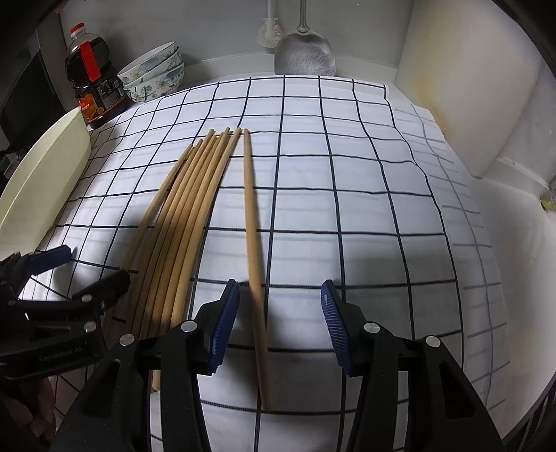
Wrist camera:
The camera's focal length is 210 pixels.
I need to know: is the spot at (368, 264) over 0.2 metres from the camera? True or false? False
